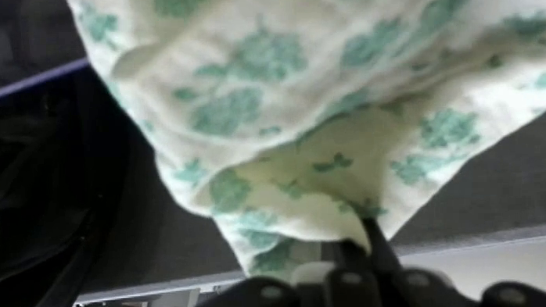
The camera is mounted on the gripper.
What distance separates the spot at (x=420, y=222) from the camera?
A: 260 millimeters
B: 468 millimeters
Answer:
B
Assess if the spot at (x=407, y=154) is at a larger distance from the camera than the spot at (x=532, y=288).
A: Yes
B: No
Answer:
A
Can you tell how much farther the camera is from the spot at (x=501, y=200) than from the spot at (x=381, y=305)?
A: 658 millimeters
B: 314 millimeters
Answer:
B
Estimate the camera's range to the spot at (x=538, y=294).
A: 122 millimeters
B: 27 millimeters
C: 57 millimeters
Answer:
A
How far off is the spot at (x=332, y=195) from whoever took this picture?
A: 162 millimeters
B: 264 millimeters
Answer:
A
